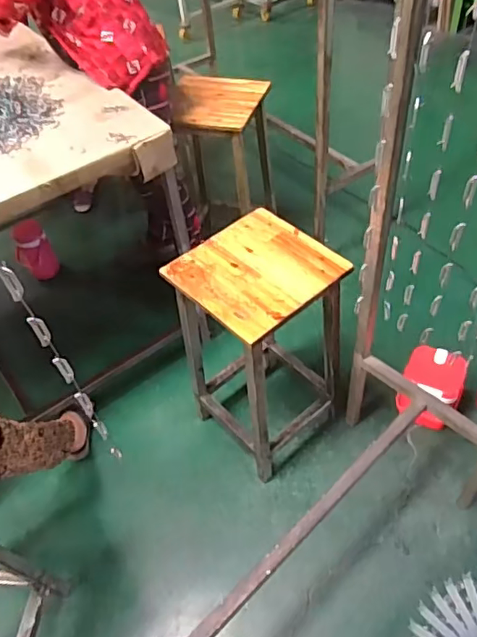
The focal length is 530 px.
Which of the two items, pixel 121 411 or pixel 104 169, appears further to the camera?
pixel 121 411

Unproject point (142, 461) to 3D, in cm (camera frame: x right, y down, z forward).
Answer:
(-28.0, 42.4, 154.3)

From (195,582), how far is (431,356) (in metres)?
0.887

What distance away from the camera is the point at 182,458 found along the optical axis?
5.061 ft

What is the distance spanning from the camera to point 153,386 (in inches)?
68.88

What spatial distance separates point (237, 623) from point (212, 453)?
45.6 centimetres

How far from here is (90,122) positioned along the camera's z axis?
4.201 feet

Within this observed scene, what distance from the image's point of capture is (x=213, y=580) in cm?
132.4

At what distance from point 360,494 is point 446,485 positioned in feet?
0.810

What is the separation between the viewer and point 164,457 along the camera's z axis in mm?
1550

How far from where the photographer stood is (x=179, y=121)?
1647 millimetres

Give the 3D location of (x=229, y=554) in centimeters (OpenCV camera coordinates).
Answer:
(-2.1, 62.2, 135.4)

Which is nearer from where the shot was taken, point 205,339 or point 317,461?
point 317,461

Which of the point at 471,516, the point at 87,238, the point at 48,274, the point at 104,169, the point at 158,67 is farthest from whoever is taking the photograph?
the point at 87,238

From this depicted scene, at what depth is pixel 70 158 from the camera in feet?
3.921

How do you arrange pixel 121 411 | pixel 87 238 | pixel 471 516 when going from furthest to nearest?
pixel 87 238 → pixel 121 411 → pixel 471 516

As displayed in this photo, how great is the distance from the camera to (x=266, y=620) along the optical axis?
1.238m

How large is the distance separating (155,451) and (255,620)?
54.9 centimetres

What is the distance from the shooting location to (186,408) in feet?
5.584

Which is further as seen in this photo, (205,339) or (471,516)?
(205,339)

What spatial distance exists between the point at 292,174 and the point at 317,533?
5.637 feet

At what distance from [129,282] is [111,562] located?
1.060m

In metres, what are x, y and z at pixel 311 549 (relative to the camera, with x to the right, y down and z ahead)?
(0.190, 0.597, 1.317)
